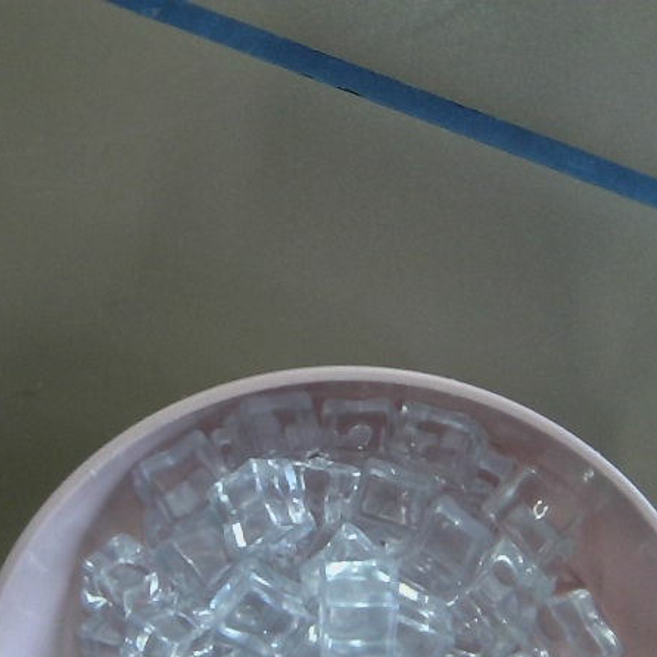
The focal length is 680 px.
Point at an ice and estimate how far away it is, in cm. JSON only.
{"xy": [573, 641], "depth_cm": 22.0}
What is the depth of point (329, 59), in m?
0.253
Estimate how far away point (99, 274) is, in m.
0.264
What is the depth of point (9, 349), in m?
0.268
